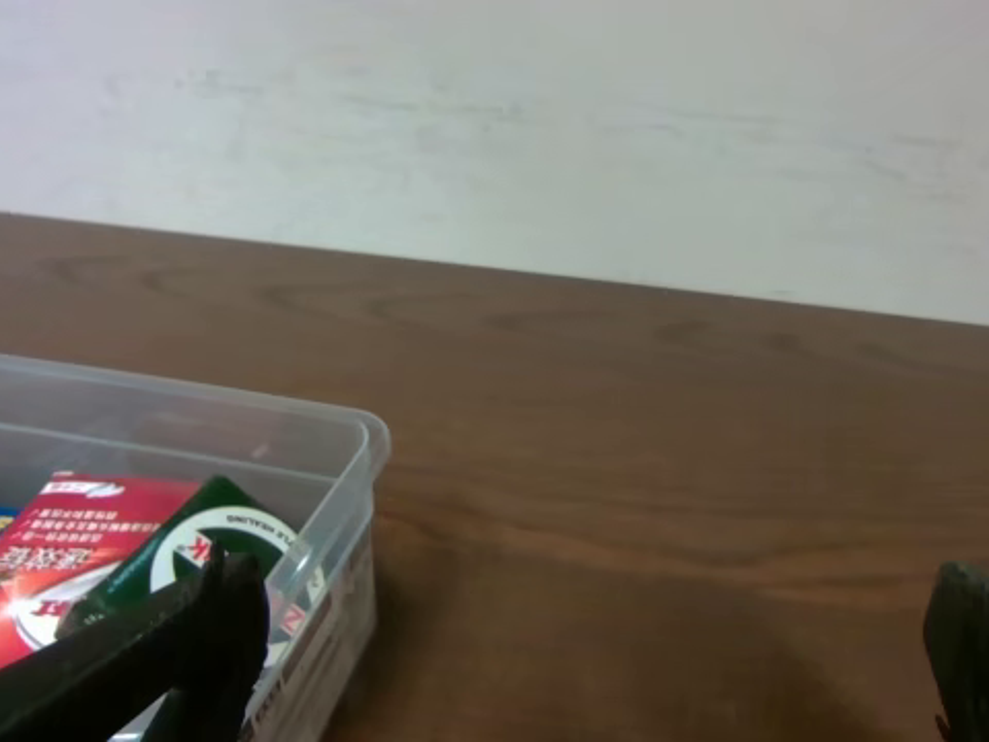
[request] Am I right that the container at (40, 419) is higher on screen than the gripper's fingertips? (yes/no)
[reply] Yes.
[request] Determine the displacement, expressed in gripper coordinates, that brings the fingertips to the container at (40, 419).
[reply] Left: 8.9 in, down: 2.3 in, forward: 6.3 in.
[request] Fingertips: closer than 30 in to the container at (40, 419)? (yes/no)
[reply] Yes.
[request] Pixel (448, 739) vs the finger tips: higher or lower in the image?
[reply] Lower.
